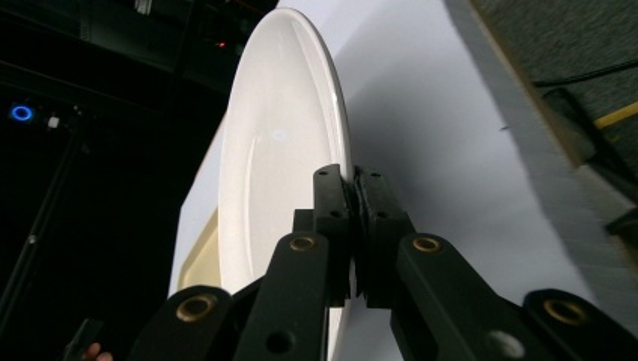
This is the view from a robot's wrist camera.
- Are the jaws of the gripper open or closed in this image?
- The gripper's jaws are closed around the rim of a white dish.
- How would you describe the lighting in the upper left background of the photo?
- Very dark
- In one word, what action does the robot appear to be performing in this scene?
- Grasping
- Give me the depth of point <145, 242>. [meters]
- That's 1.313 meters.
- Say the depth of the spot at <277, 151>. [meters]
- Maybe 0.212 meters.
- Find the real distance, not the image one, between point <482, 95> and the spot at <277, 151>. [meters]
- They're about 0.125 meters apart.
